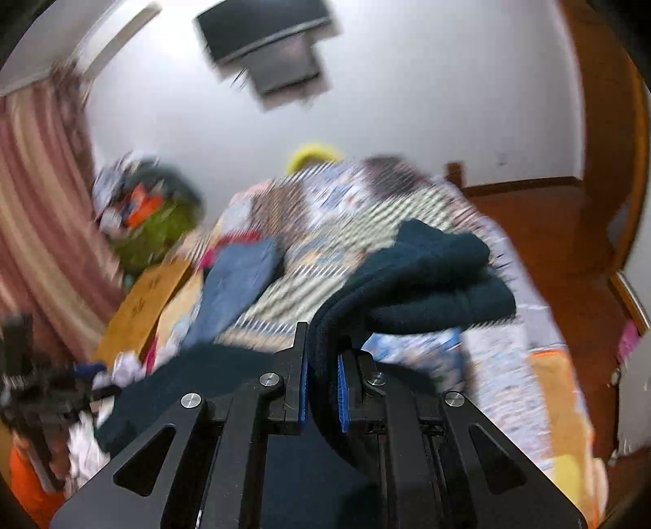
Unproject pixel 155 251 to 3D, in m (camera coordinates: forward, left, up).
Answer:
(1.470, 1.112, 0.120)

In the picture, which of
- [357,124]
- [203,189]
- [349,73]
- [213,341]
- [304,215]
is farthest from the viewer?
[203,189]

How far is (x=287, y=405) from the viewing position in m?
0.070

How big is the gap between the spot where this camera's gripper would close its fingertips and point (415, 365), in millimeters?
246

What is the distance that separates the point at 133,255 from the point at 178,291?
115.9cm

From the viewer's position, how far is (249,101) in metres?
1.232

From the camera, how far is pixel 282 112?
1.276m

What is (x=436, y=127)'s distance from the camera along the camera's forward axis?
1222mm

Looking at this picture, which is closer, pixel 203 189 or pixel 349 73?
pixel 349 73

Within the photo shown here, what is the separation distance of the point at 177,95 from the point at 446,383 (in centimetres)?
193.5

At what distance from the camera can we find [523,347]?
0.250 meters

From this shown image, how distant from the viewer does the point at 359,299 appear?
3.95 inches

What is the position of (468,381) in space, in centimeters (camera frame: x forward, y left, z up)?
(24.6, -18.7, -13.9)

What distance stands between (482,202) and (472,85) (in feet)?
2.531

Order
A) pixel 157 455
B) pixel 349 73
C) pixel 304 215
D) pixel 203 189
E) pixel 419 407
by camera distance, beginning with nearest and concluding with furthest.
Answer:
pixel 157 455 < pixel 419 407 < pixel 304 215 < pixel 349 73 < pixel 203 189

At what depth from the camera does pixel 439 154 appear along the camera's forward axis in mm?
1333

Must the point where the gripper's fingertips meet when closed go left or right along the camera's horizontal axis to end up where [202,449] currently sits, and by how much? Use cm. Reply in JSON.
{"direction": "left", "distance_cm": 3.5}

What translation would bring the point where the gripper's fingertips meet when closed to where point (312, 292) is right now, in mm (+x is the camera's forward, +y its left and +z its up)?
(293, 10, -2)

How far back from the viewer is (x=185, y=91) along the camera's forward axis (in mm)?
1165

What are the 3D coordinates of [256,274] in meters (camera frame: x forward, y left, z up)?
(0.560, 0.138, -0.012)

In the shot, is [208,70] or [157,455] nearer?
[157,455]

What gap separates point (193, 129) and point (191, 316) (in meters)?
1.393

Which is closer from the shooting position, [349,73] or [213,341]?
[213,341]

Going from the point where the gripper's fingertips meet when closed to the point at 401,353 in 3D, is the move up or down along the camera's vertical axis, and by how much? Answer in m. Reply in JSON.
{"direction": "down", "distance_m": 0.083}

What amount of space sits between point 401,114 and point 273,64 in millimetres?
785

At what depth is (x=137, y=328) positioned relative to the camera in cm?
65.6

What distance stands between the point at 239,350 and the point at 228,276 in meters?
0.317
